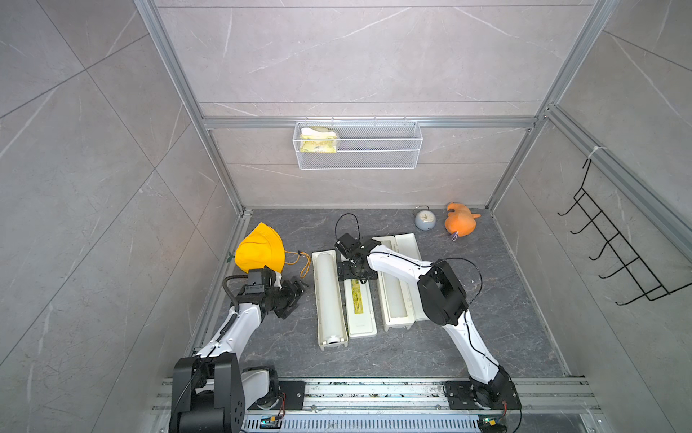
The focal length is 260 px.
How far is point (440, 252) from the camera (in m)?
1.075
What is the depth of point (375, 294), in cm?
95.5
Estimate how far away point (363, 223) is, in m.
1.173
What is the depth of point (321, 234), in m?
1.136
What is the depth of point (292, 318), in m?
0.903
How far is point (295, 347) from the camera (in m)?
0.843
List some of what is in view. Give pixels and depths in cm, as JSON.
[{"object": "small grey alarm clock", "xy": [425, 219], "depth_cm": 113.2}, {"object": "orange plush toy", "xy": [461, 221], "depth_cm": 107.7}]
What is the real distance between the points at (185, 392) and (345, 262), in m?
0.577
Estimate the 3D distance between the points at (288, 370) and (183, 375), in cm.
43.7
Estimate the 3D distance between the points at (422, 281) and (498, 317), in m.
0.514
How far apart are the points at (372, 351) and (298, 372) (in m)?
0.234
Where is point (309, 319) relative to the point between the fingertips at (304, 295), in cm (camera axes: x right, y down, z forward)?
1.6, 8.8, 1.8
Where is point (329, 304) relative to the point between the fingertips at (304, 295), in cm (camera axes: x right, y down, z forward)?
8.7, 2.8, -0.5
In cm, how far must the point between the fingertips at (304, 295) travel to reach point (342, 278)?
14.0
